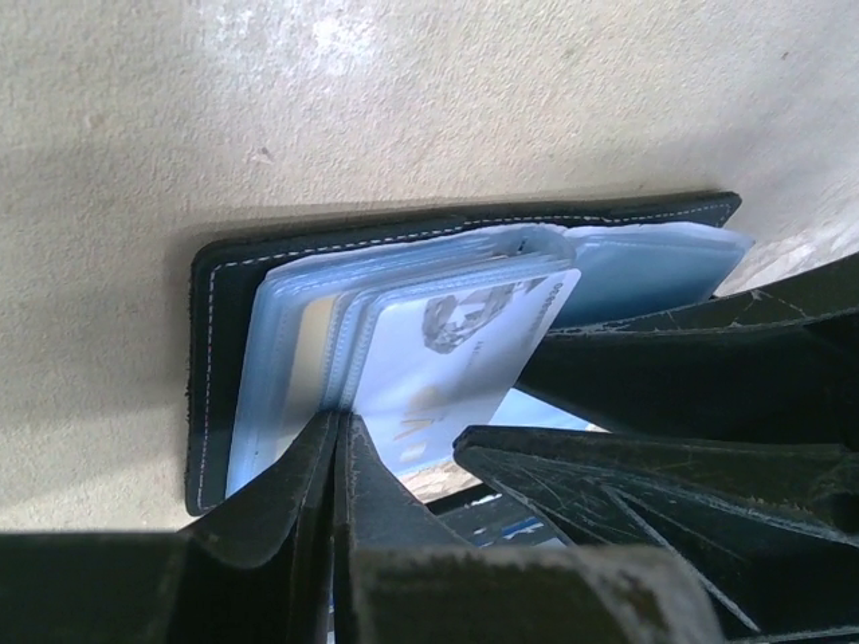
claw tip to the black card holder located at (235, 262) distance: 5.8 centimetres.
